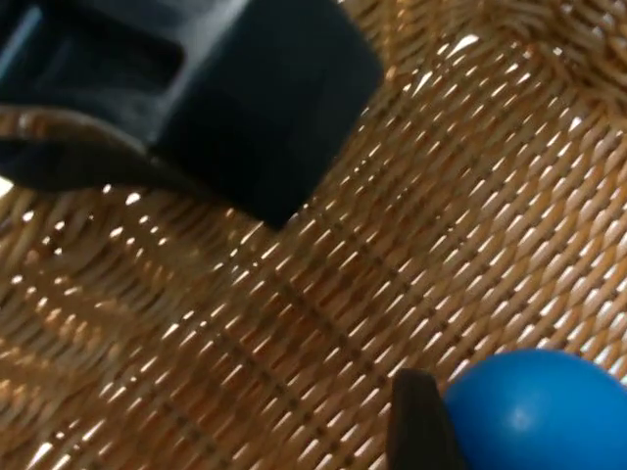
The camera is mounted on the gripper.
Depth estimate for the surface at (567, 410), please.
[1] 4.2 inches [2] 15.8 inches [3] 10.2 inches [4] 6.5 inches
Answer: 1
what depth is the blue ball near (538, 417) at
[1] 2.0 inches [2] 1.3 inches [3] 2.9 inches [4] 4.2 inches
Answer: 4
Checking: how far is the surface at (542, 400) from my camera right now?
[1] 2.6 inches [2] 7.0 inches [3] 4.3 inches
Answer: 3
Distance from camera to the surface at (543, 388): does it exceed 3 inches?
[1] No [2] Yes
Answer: 2
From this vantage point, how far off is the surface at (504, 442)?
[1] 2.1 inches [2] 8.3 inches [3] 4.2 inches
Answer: 3
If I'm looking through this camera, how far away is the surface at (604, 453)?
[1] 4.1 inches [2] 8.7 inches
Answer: 1
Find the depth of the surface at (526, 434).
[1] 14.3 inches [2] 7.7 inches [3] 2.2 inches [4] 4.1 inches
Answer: 4
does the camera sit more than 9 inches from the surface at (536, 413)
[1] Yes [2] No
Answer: 2
